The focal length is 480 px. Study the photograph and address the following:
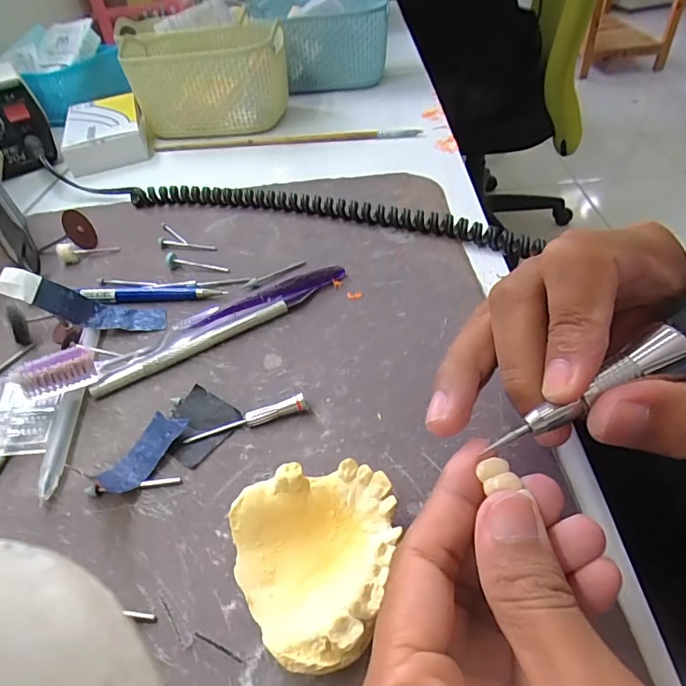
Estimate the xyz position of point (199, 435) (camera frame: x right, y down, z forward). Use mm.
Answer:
(-68, 43, 223)

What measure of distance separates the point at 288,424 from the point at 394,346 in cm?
7.3

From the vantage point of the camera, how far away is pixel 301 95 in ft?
1.923

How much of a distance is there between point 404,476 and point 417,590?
7.9 centimetres

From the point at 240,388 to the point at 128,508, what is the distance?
75 millimetres

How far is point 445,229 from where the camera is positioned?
12.96 inches

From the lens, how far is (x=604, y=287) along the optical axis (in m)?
0.141

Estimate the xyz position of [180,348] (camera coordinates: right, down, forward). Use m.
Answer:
(-0.090, 0.003, 0.259)

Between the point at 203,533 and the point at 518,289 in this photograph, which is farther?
the point at 203,533

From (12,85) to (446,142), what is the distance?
0.418 m

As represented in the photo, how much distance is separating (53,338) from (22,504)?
11.5 centimetres

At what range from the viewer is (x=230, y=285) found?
1.019 feet

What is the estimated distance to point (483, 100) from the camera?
53.59 inches

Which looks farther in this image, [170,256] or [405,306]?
[170,256]

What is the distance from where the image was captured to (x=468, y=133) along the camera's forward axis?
1336 mm

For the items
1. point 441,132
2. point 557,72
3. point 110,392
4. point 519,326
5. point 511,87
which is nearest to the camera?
point 519,326

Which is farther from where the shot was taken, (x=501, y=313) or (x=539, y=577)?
(x=501, y=313)

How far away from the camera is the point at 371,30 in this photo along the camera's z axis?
533 mm

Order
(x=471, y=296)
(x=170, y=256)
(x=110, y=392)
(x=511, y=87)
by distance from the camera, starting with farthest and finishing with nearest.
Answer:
(x=511, y=87) > (x=170, y=256) > (x=471, y=296) > (x=110, y=392)

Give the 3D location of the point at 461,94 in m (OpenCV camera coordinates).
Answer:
(0.322, -0.679, 1.308)

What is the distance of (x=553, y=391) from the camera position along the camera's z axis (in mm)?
144

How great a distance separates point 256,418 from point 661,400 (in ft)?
0.515

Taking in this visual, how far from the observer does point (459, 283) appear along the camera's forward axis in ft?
0.961
